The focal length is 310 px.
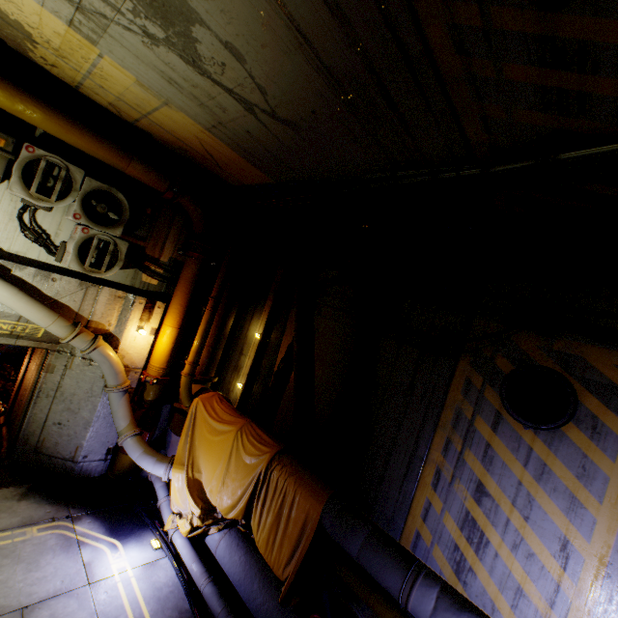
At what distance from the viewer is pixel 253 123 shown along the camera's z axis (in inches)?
174

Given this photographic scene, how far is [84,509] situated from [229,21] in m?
7.90

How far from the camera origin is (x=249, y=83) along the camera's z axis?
3.63 metres

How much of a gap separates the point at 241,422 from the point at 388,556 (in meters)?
3.26

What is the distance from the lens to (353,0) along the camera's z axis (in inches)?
92.1

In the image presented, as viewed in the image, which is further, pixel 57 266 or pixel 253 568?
pixel 57 266

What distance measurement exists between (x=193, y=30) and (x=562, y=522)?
22.5 feet

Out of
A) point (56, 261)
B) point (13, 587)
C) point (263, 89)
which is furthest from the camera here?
point (56, 261)

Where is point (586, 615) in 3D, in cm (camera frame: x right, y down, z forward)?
(306, 338, 341)

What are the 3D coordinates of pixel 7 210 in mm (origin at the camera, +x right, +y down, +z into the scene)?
(-5093, -1670, 5215)

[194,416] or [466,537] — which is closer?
[466,537]

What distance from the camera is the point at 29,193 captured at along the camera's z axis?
491 cm

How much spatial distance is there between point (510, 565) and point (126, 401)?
6.96 metres

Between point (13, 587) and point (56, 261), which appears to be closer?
point (13, 587)

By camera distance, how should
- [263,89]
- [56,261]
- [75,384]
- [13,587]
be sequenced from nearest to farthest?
[263,89]
[13,587]
[56,261]
[75,384]

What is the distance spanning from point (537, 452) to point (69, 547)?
7.21 meters

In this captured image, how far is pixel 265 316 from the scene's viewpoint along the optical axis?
8.09 m

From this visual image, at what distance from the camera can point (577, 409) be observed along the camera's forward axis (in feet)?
12.6

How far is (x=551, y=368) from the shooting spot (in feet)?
13.5

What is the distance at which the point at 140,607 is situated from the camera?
4.49 metres

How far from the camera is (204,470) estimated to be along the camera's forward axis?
603cm

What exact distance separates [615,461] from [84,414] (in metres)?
8.70

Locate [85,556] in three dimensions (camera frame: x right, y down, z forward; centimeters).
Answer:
(-358, 397, 495)
